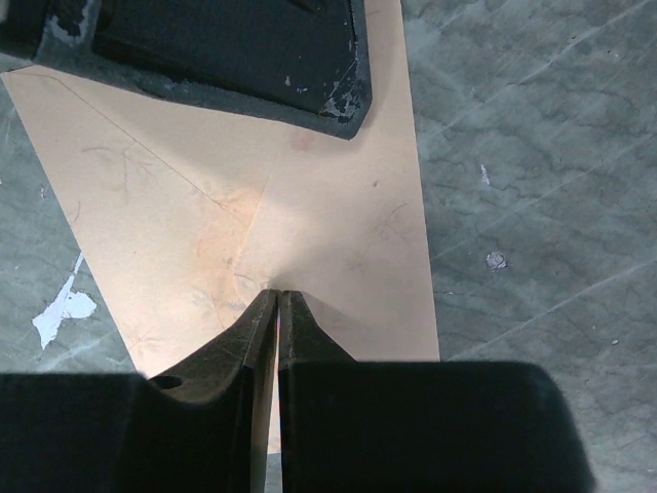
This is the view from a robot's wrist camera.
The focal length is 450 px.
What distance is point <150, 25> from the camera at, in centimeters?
Around 6.4 centimeters
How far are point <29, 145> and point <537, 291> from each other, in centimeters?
Around 16.9 centimeters
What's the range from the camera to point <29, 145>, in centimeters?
Around 13.0 centimeters
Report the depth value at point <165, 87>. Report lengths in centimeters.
Around 6.7 centimeters
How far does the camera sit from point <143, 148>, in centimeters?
Around 12.9 centimeters
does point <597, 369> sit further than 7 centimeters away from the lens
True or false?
True
